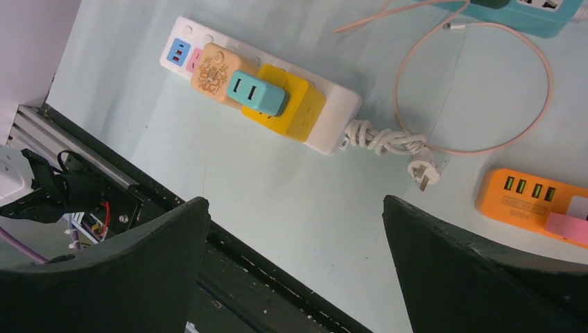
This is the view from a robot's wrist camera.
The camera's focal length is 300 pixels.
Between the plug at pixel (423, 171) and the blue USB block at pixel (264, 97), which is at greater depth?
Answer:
The plug
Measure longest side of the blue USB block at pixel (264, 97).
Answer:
5.5cm
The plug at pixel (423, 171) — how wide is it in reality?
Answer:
2.8cm
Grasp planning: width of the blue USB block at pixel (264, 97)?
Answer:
2.6cm
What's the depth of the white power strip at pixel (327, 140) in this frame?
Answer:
34.1cm
